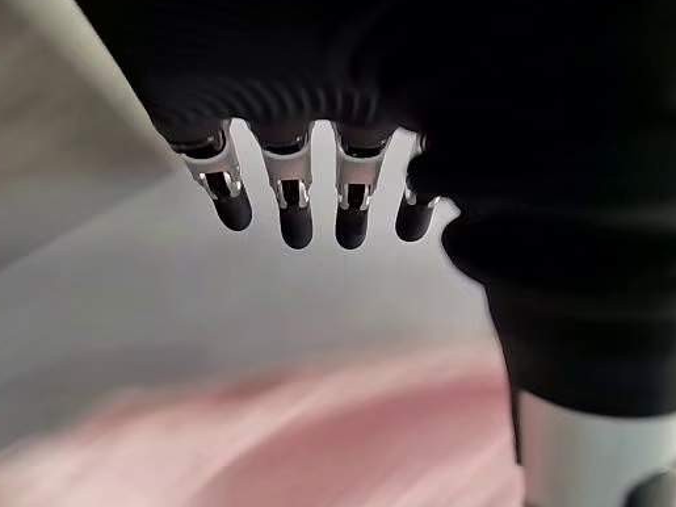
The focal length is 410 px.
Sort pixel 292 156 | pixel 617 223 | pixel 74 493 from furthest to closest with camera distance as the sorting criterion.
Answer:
pixel 74 493 → pixel 292 156 → pixel 617 223

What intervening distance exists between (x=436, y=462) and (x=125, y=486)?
25.5 cm

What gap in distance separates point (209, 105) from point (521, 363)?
7.6cm

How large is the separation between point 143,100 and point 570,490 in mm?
124

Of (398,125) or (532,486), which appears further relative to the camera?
(532,486)

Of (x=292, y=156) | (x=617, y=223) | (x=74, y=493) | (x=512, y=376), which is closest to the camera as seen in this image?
(x=617, y=223)

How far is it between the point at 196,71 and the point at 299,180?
8.3 centimetres

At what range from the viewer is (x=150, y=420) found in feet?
1.020

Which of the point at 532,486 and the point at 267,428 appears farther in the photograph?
the point at 267,428

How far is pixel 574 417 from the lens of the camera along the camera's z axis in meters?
0.072

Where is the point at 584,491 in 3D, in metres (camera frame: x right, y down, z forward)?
(0.056, 0.054, 0.089)

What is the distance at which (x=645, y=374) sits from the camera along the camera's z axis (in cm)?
6.0

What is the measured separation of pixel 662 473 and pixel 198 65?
0.370ft

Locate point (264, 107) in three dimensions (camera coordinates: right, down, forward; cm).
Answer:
(-1.4, -2.7, 8.0)

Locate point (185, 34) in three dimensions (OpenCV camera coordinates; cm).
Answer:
(-2.3, -3.2, 6.5)

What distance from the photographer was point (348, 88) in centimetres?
7.1

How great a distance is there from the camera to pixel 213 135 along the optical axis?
0.356ft

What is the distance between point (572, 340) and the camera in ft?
0.210

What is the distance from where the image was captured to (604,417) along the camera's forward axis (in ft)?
0.224

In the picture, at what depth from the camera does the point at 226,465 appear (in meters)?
0.315

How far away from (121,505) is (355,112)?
36.9cm

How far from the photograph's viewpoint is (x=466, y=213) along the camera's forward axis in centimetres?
7.1

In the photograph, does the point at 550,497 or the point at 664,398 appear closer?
the point at 664,398
